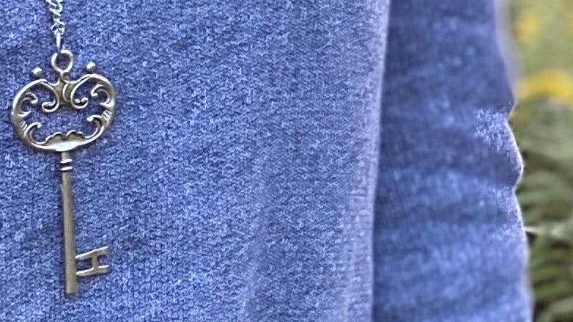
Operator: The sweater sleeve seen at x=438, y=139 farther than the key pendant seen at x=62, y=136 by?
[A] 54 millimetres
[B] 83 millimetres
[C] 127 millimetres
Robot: C
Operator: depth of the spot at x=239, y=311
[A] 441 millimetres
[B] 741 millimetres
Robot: B
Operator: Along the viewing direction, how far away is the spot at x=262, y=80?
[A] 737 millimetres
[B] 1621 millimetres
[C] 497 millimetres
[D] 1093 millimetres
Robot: A
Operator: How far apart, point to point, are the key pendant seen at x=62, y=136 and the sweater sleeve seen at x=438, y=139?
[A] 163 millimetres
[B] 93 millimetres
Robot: A
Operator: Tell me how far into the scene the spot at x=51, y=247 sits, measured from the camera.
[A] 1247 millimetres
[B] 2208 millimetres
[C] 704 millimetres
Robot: C
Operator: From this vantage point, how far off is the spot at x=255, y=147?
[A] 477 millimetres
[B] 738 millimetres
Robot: B
